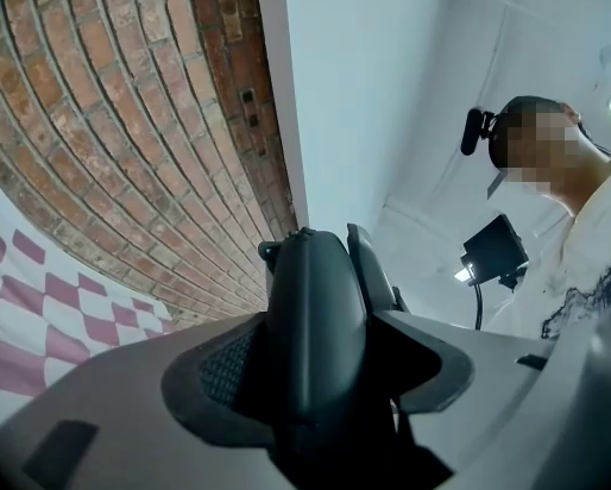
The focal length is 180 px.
1. Give the 3D distance separating the point at (455, 349) and the point at (171, 276). Use centimetres. Just the number.
75.1
2. Quick one: depth of the point at (438, 117) in centimetres? Just the number.
118.1
3. what is distance of the point at (164, 148) to the camera
Use centimetres. Just the number.
33.8
4. please estimate depth for the point at (171, 276)
Use centimetres. Just the number.
57.2
5. What is the true 3D distance from the point at (314, 394) to the point at (438, 117) in centimetres? Just the number.
207.3
6. Give me the range from the camera to the point at (455, 349). Use centimetres. Just the number.
5.6
7. Let me know the depth of the point at (168, 174). Use centimetres. Just the number.
38.4
